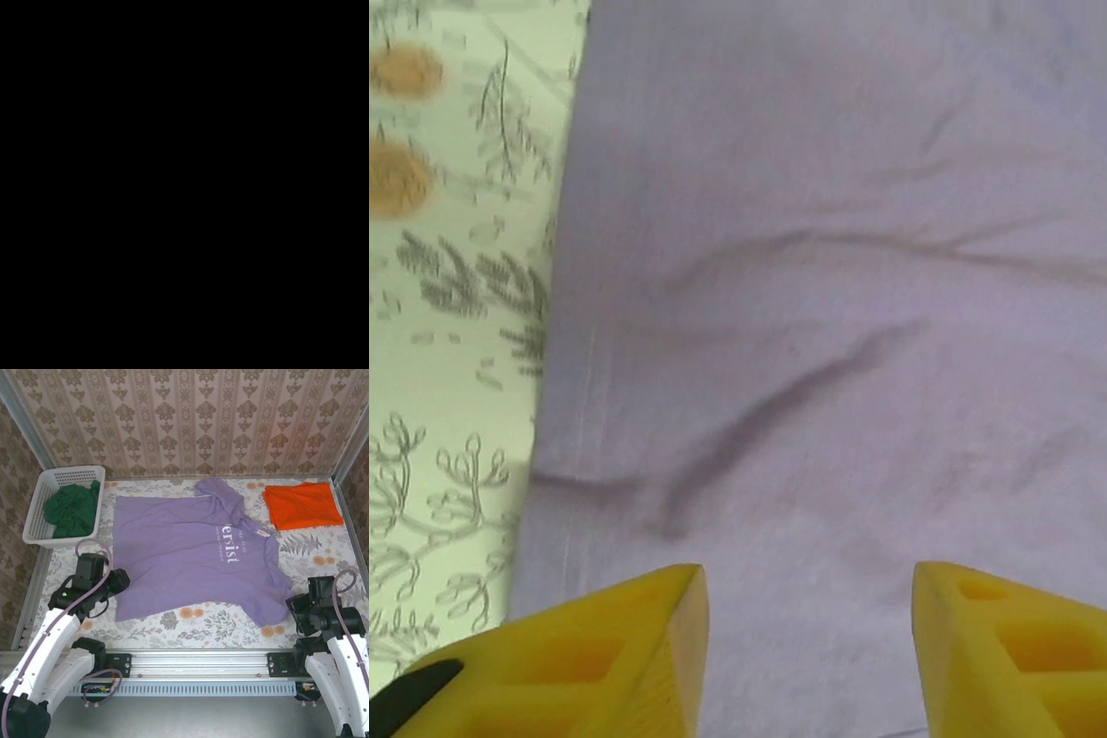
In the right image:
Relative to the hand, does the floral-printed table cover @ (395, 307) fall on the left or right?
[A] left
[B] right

[A] left

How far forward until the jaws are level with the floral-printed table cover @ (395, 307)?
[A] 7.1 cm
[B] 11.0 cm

[B] 11.0 cm

